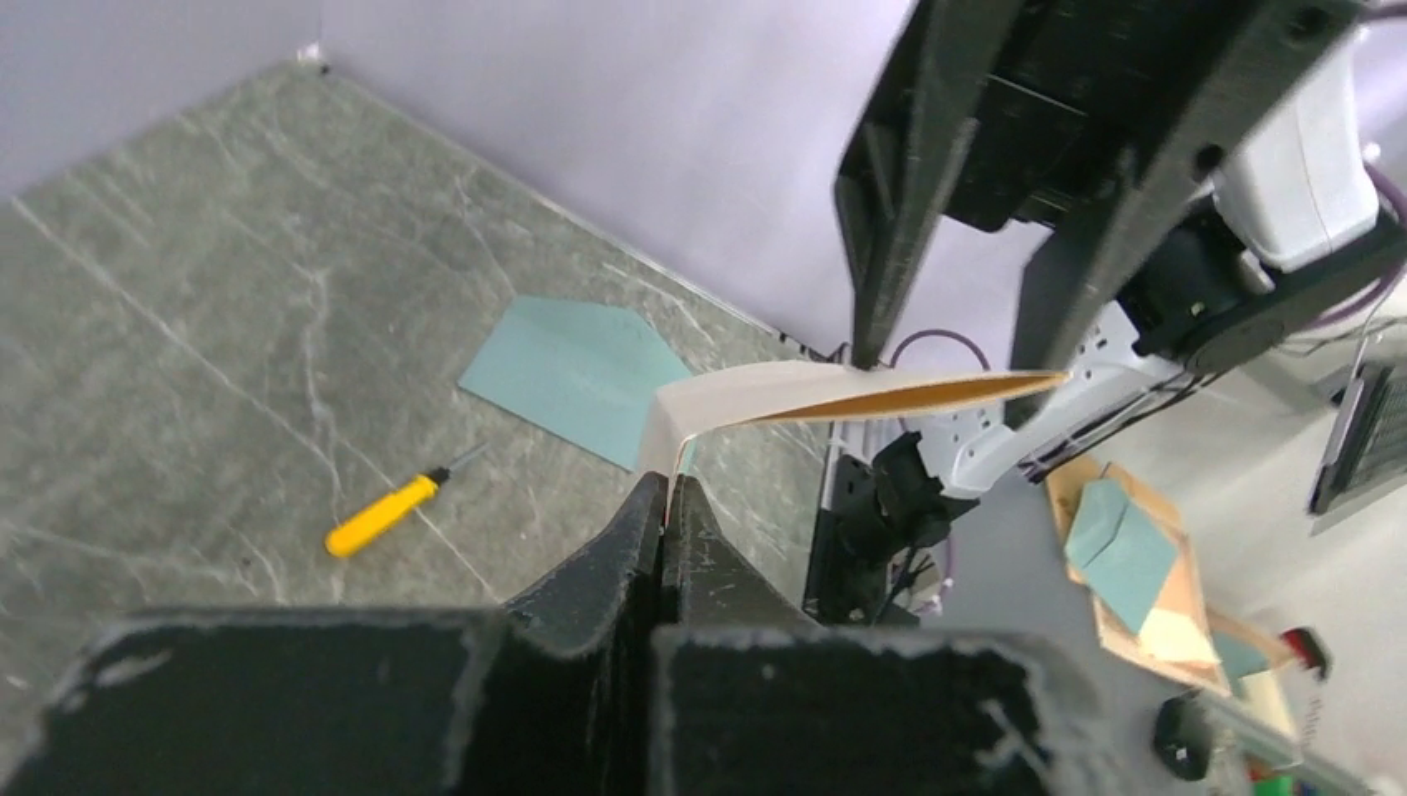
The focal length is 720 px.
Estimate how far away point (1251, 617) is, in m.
1.406
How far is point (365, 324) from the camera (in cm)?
61.0
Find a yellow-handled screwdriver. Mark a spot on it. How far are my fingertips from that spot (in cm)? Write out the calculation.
Where the fingertips would meet: pixel (672, 486), depth ≈ 14.9 cm
Yellow-handled screwdriver: pixel (354, 534), depth ≈ 48.9 cm
Ahead = object depth - fingertip depth = 48.9 - 14.9 = 34.0 cm
Right of the fingertips ≈ -23.2 cm
Down from the fingertips ≈ 7.3 cm
Straight-line distance = √(ahead² + right² + down²) = √(34.0² + (-23.2)² + 7.3²) = 41.8 cm
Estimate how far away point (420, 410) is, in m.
0.587
